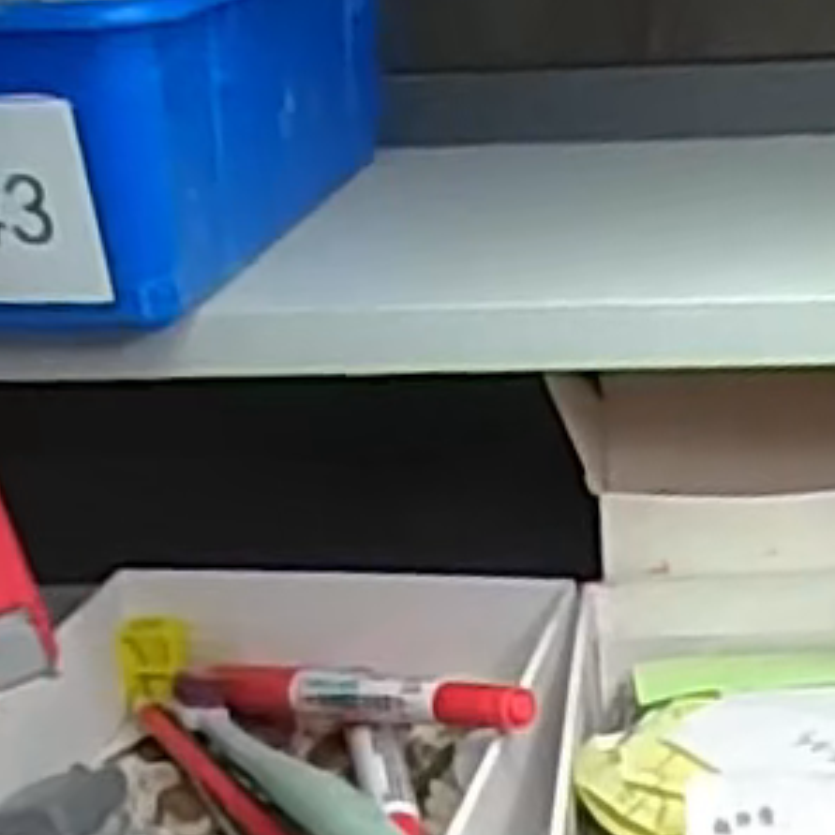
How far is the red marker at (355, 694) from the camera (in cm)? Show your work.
Opposite edges: (172, 685), (537, 707)
Actual span across the view ≈ 8.9 cm
Apparent span = √((537 − 172)² + (707 − 685)²) = 366 px
Focal length ≈ 1720 px
Distance from the camera = focal length × actual span / apparent span = 1720 × 8.9 / 366 = 41.8 cm
